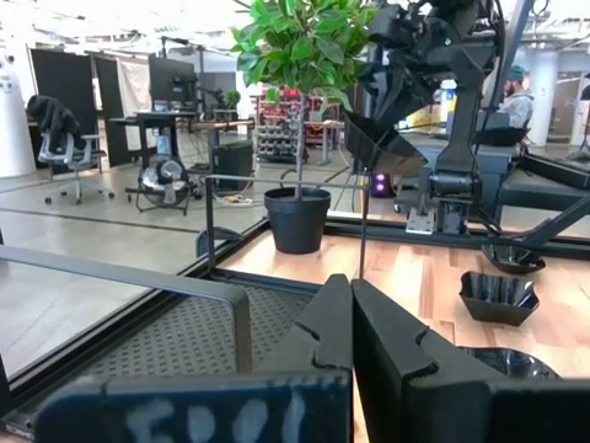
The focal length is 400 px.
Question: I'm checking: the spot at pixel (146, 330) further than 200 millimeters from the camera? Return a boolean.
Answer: True

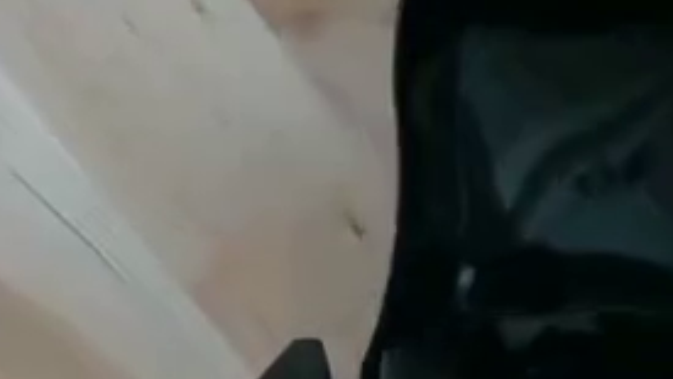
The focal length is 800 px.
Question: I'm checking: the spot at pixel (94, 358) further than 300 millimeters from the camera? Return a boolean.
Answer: False

